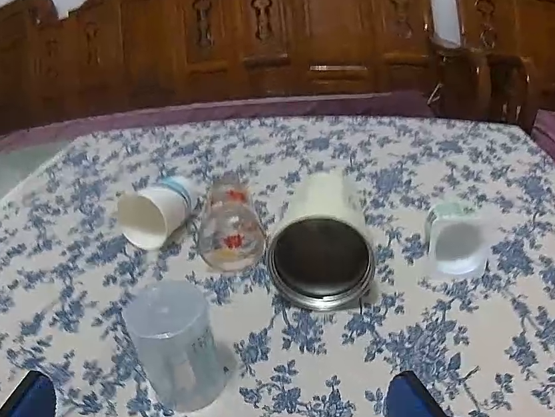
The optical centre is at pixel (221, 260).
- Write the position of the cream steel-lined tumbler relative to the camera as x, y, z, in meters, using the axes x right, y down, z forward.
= (0.091, -0.019, 0.356)
